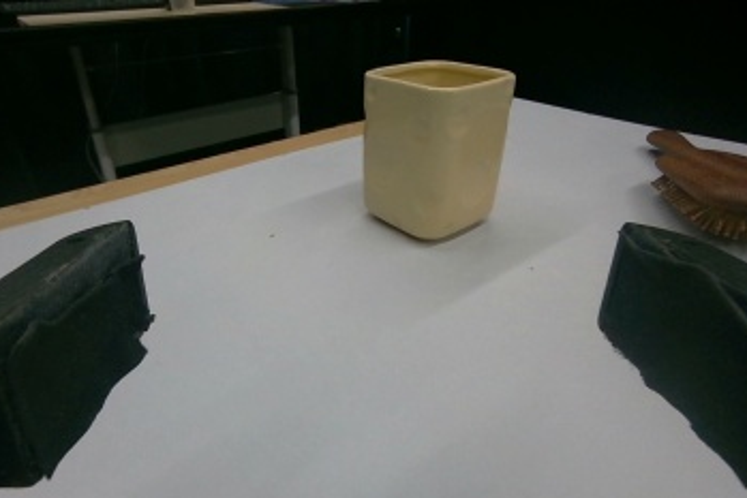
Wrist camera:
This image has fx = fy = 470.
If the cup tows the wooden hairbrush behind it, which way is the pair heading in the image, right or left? Left.
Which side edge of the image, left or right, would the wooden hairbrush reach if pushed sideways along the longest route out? Left.
